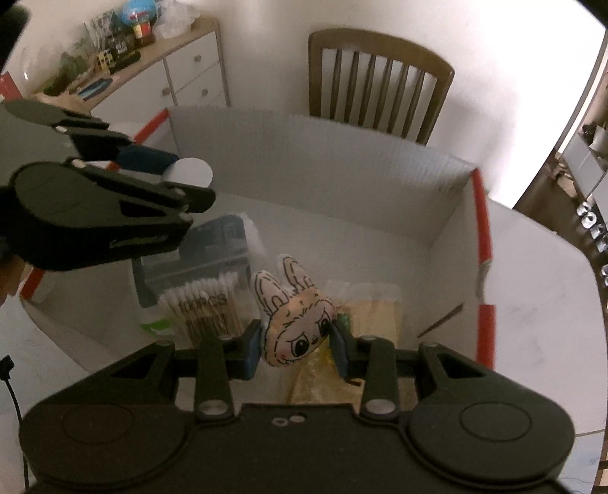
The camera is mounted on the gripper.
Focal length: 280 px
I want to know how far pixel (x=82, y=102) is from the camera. 40.3 cm
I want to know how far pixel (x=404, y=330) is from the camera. 22.1 cm
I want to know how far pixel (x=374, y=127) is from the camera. 90.6 cm
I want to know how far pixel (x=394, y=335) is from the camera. 19.5 cm
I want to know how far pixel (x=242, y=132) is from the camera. 22.6 cm
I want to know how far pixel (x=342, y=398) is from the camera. 16.6 cm
